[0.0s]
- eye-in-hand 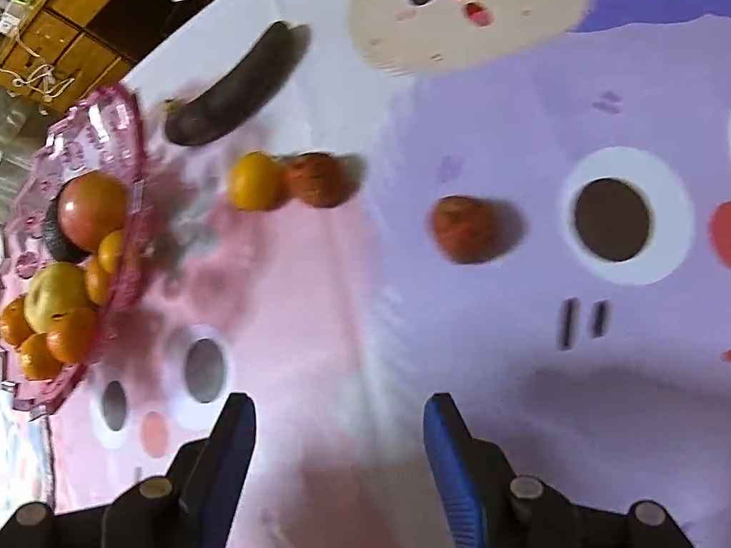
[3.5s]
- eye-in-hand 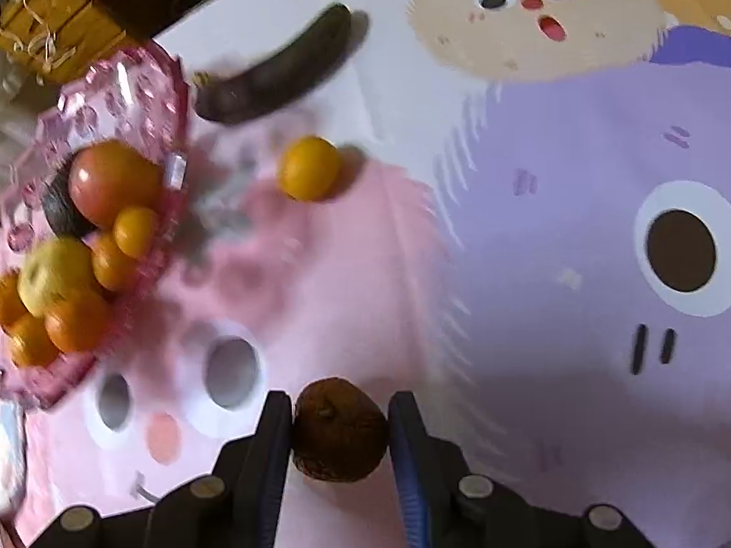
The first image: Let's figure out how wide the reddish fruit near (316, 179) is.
3.2 centimetres
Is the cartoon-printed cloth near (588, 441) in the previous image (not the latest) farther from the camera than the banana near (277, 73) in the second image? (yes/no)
No
